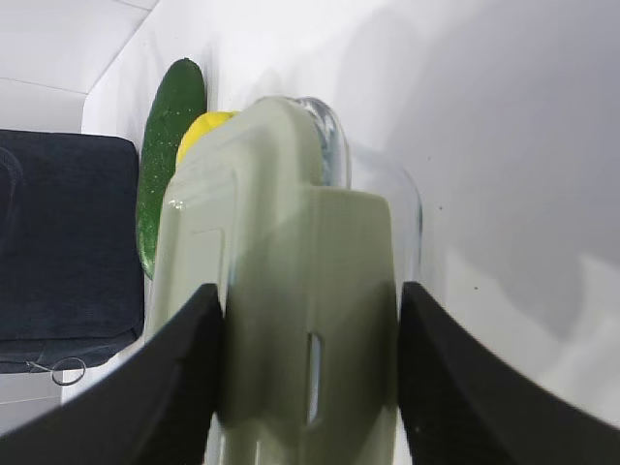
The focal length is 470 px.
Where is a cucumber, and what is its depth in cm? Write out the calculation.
Position in the image: (179, 102)
Endpoints: (136, 239), (193, 62)
Apparent span = sqrt((193 - 136)^2 + (239 - 62)^2) = 186 px
Real span: about 14.0 cm
Depth = focal length * real span / apparent span = 470 * 14.0 / 186 = 35.4 cm
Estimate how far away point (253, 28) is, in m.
0.309
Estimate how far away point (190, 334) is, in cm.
9.2
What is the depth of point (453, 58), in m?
0.170
